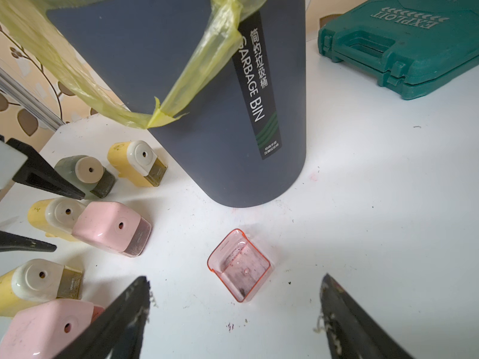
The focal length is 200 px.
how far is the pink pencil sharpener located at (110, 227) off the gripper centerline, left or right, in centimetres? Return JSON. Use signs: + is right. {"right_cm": -17.1}
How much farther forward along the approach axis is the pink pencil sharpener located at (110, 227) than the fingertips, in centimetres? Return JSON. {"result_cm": 15.2}
